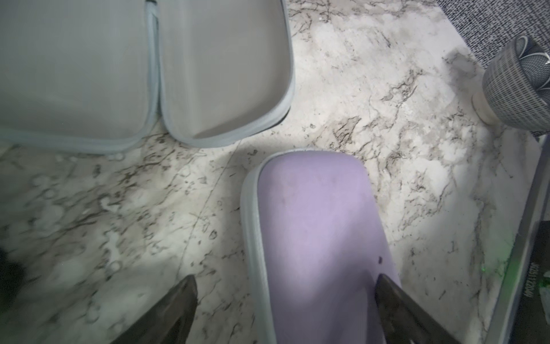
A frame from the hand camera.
am i right that point [442, 87] is further from camera than point [451, 249]

yes

Tell me which of point [417, 108] and point [83, 210] sits nearer to the lens.

I'd say point [83, 210].

Let me know how far beyond point [304, 116] point [373, 45] sits along the viewing direction.

Estimated 6 cm.

the depth at point [249, 293]?

11 cm.

